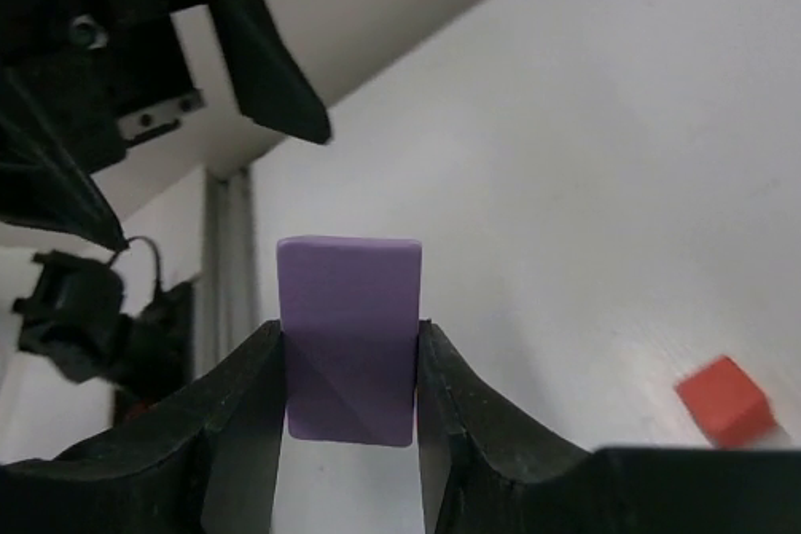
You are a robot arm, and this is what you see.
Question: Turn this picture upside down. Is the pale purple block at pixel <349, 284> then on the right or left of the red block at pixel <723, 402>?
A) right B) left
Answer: A

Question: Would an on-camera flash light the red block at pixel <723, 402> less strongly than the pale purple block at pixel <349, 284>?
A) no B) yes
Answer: B

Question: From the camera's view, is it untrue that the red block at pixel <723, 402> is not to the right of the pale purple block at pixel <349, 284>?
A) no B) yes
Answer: B

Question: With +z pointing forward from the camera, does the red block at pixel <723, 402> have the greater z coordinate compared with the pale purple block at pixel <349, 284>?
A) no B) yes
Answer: B

